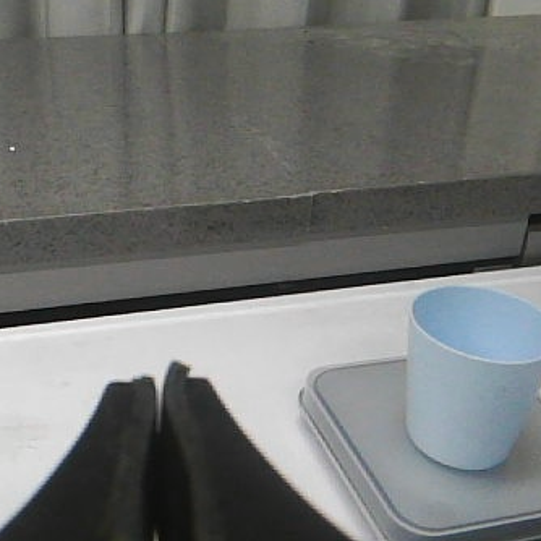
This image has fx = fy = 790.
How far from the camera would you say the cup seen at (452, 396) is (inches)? around 16.5 inches
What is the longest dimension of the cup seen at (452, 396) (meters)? around 0.101 meters
